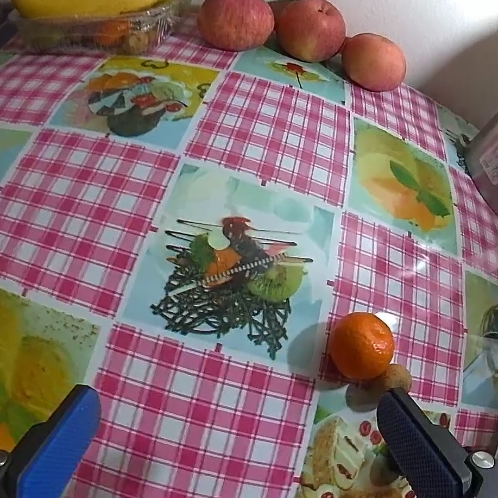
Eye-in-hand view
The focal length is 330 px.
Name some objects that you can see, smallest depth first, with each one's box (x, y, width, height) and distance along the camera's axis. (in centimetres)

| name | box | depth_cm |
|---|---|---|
| orange tangerine | [327, 312, 67, 69] | 16.7 |
| green fruit | [247, 263, 58, 40] | 20.4 |
| red apple | [342, 33, 65, 59] | 26.1 |

